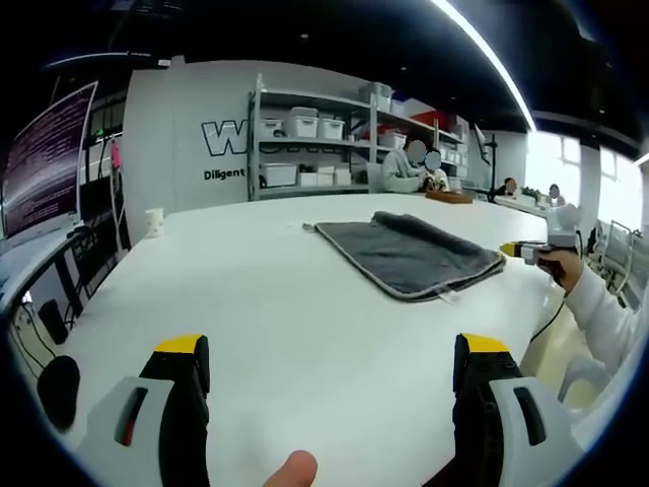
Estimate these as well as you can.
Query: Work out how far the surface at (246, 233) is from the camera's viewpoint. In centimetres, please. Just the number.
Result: 55.1
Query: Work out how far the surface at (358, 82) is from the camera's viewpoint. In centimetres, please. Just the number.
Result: 284.1
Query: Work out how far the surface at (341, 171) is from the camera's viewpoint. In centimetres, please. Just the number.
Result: 279.7
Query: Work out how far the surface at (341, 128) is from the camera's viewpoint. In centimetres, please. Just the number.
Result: 230.0
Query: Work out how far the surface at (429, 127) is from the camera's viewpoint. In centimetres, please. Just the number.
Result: 307.5
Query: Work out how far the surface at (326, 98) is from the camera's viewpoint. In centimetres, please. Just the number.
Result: 210.6
